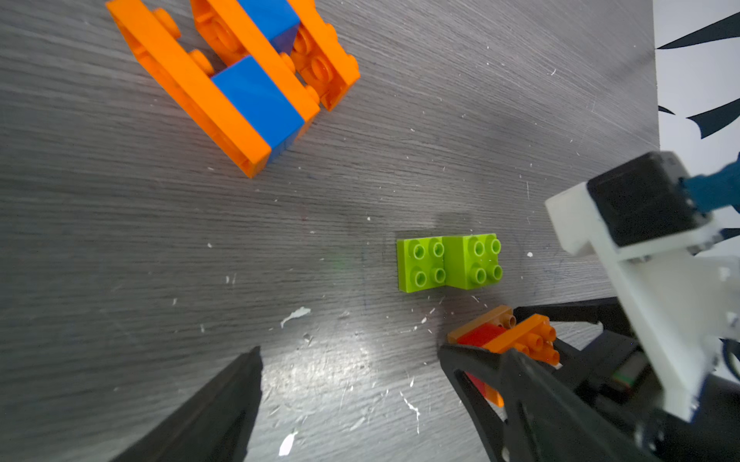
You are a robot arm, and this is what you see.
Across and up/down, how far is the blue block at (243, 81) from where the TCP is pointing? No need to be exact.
2in left; 4in up
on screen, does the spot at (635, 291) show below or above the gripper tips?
above
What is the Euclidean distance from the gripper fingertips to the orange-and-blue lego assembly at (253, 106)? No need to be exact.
about 4in
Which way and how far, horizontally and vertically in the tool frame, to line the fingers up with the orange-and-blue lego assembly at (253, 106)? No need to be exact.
2in left; 3in up
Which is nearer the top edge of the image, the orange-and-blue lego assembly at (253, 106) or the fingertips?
the orange-and-blue lego assembly at (253, 106)
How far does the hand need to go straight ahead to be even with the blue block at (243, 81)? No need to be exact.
about 2in
